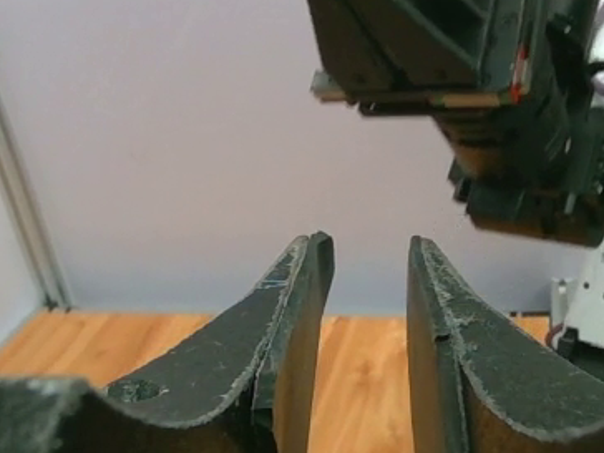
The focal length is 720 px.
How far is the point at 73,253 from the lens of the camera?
1088 millimetres

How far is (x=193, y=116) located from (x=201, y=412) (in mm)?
879

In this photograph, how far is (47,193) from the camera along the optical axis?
3.441 feet

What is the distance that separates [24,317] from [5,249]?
0.336ft

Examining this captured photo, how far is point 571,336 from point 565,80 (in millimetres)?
298

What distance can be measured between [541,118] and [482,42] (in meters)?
0.090

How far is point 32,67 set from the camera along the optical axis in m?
0.956

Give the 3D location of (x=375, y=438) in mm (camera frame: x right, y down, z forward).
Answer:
(74, 208, 721)

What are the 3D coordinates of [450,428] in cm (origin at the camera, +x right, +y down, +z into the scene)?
(1.5, 2.0, 7.4)

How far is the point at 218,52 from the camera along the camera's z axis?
0.872 m

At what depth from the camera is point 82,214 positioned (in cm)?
105.1

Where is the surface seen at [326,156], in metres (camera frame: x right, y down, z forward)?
(0.031, -0.088, 0.897)

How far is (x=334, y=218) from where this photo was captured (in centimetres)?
93.7

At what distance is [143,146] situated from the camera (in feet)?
3.170

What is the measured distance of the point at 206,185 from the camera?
96.8 cm

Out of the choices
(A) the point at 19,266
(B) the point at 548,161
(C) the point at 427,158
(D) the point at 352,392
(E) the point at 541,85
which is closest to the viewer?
(E) the point at 541,85

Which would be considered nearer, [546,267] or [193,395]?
[193,395]

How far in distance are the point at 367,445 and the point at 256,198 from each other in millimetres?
369

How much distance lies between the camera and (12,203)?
1.048 m

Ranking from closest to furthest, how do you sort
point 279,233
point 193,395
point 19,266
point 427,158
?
point 193,395
point 427,158
point 279,233
point 19,266

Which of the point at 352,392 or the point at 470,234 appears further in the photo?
the point at 470,234

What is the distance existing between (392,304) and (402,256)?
0.236 feet

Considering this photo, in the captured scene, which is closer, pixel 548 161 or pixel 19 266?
pixel 548 161
